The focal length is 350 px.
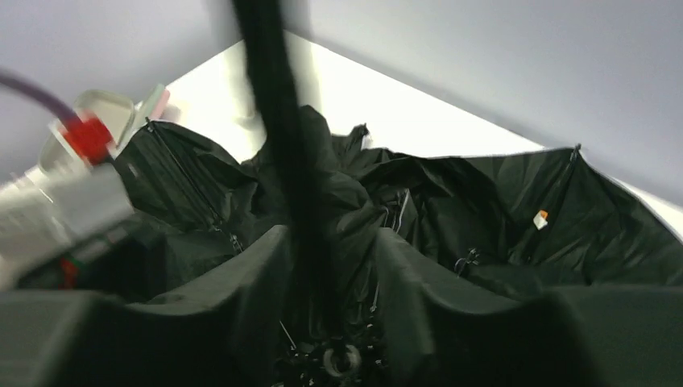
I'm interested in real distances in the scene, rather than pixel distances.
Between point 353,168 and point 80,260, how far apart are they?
31.0cm

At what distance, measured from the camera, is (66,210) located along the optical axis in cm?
15.7

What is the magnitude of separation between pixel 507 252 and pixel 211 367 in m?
0.358

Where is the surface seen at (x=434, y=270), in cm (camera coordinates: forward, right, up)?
(9.6, 2.6, -2.1)

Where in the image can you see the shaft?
(275, 97)

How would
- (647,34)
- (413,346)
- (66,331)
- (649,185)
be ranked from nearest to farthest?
(66,331) < (413,346) < (647,34) < (649,185)

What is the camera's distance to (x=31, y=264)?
171 mm

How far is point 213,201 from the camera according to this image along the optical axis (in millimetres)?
434

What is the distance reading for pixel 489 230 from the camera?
1.212 ft

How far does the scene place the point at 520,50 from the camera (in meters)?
0.406

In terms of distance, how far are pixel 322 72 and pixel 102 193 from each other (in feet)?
1.606

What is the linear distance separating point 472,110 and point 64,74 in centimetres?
64.4

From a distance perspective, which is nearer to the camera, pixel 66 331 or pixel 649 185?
pixel 66 331

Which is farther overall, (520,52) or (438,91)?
(438,91)

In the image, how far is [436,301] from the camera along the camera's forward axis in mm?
72

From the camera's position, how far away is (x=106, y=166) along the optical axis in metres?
0.169

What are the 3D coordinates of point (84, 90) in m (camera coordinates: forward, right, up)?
(0.590, -0.434, 0.175)

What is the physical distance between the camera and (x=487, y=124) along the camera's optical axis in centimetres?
49.1
